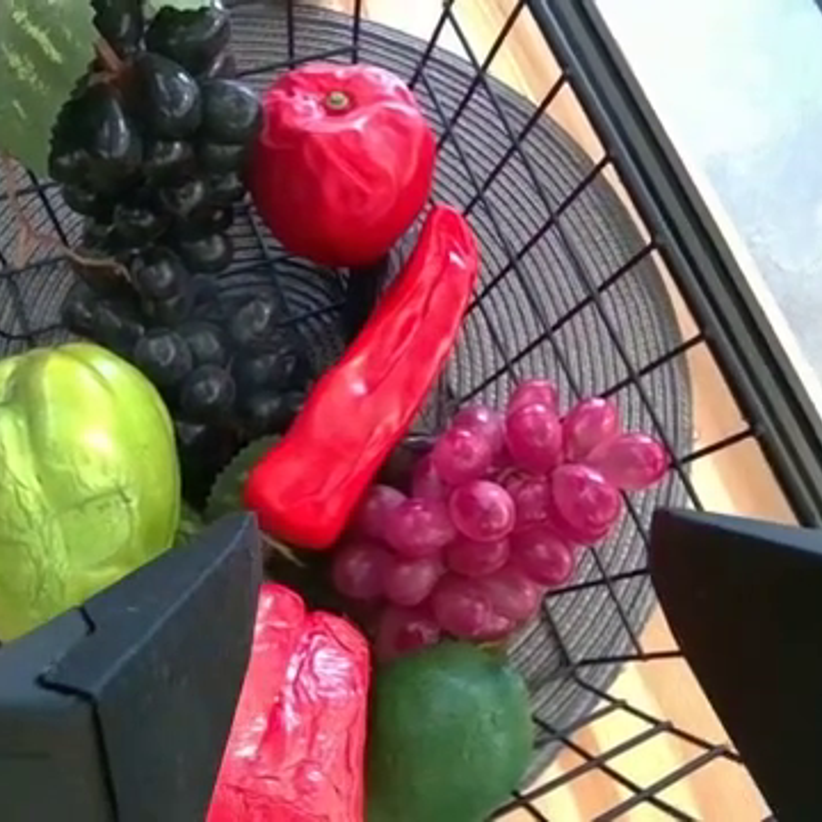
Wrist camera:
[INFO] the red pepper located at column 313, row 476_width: 0.029 metres
